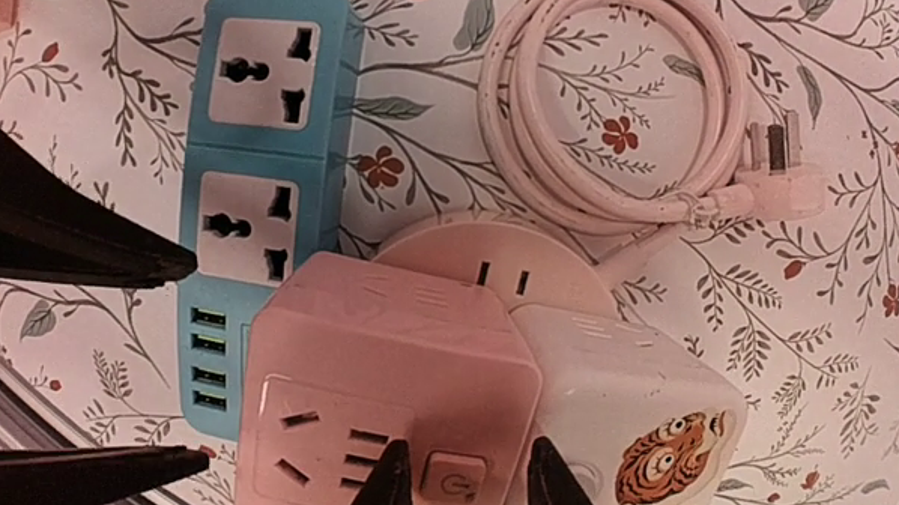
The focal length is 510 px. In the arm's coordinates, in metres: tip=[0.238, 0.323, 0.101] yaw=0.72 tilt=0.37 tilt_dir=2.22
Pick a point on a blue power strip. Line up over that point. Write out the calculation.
Blue power strip: pixel (278, 60)
Spot straight below the gripper: (470, 461)
Gap right in the picture ≈ -0.055 m
Gap up in the picture ≈ 0.092 m
Picture right, in the arm's axes = (cos(yaw), sin(yaw)) = (cos(0.72), sin(0.72)) = (0.752, 0.659)
Picture up, in the arm's axes = (-sin(yaw), cos(yaw)) = (-0.659, 0.752)
Move = gap right · picture right + gap up · picture up = -0.055 · (0.752, 0.659) + 0.092 · (-0.659, 0.752) = (-0.102, 0.033) m
Target = tip + move = (0.238, 0.323) + (-0.102, 0.033) = (0.136, 0.356) m
Distance to move = √((-0.102)² + 0.033²) = 0.107 m
Lined up before the move (within 0.02 m)? 0.107 ≥ 0.02, so no
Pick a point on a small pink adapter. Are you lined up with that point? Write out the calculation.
Small pink adapter: pixel (369, 356)
Spot straight below the gripper: (470, 461)
Gap right in the picture ≈ -0.019 m
Gap up in the picture ≈ 0.023 m
Picture right, in the arm's axes = (cos(yaw), sin(yaw)) = (cos(0.72), sin(0.72)) = (0.752, 0.659)
Picture up, in the arm's axes = (-sin(yaw), cos(yaw)) = (-0.659, 0.752)
Move = gap right · picture right + gap up · picture up = -0.019 · (0.752, 0.659) + 0.023 · (-0.659, 0.752) = (-0.029, 0.005) m
Target = tip + move = (0.238, 0.323) + (-0.029, 0.005) = (0.209, 0.328) m
Distance to move = √((-0.029)² + 0.005²) = 0.029 m
Lined up (within 0.02 m)? 0.029 ≥ 0.02, so no
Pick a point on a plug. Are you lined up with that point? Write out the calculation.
Plug: pixel (787, 185)
Spot straight below the gripper: (470, 461)
Gap right in the picture ≈ 0.113 m
Gap up in the picture ≈ 0.050 m
Picture right, in the arm's axes = (cos(yaw), sin(yaw)) = (cos(0.72), sin(0.72)) = (0.752, 0.659)
Picture up, in the arm's axes = (-sin(yaw), cos(yaw)) = (-0.659, 0.752)
Move = gap right · picture right + gap up · picture up = 0.113 · (0.752, 0.659) + 0.050 · (-0.659, 0.752) = (0.052, 0.112) m
Target = tip + move = (0.238, 0.323) + (0.052, 0.112) = (0.290, 0.435) m
Distance to move = √(0.052² + 0.112²) = 0.123 m
Lined up (within 0.02 m)? 0.123 ≥ 0.02, so no
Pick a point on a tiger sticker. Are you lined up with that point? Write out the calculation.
Tiger sticker: pixel (663, 463)
Spot straight below the gripper: (470, 461)
Gap right in the picture ≈ 0.045 m
Gap up in the picture ≈ -0.010 m
Picture right, in the arm's axes = (cos(yaw), sin(yaw)) = (cos(0.72), sin(0.72)) = (0.752, 0.659)
Picture up, in the arm's axes = (-sin(yaw), cos(yaw)) = (-0.659, 0.752)
Move = gap right · picture right + gap up · picture up = 0.045 · (0.752, 0.659) + (-0.010) · (-0.659, 0.752) = (0.040, 0.022) m
Target = tip + move = (0.238, 0.323) + (0.040, 0.022) = (0.278, 0.345) m
Distance to move = √(0.040² + 0.022²) = 0.046 m
Lined up (within 0.02 m)? 0.046 ≥ 0.02, so no
